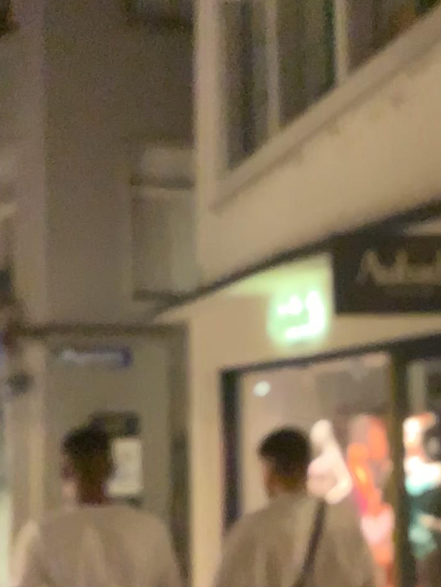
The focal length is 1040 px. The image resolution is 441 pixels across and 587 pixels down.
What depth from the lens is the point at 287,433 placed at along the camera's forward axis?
3402 mm

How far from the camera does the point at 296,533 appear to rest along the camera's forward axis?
3224 mm

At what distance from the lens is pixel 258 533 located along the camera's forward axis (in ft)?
10.6

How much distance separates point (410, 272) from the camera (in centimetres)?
460

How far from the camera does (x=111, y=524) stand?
315 cm

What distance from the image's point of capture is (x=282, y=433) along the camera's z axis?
340 cm
